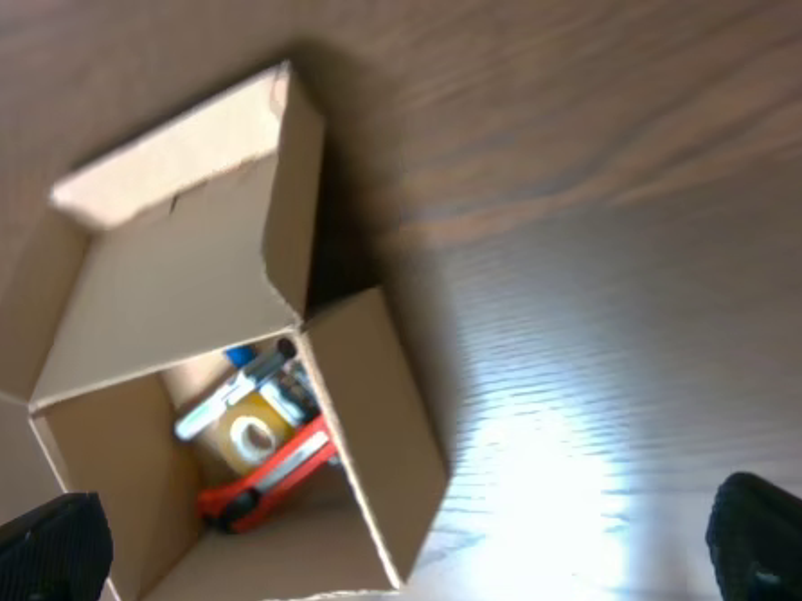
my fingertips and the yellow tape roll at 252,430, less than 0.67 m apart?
yes
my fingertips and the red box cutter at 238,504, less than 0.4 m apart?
yes
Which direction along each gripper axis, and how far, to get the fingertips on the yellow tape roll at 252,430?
0.098 m to the left, 0.161 m down, 0.258 m forward
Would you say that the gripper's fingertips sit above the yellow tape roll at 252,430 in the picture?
no
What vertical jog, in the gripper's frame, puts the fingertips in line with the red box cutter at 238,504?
0.201 m down
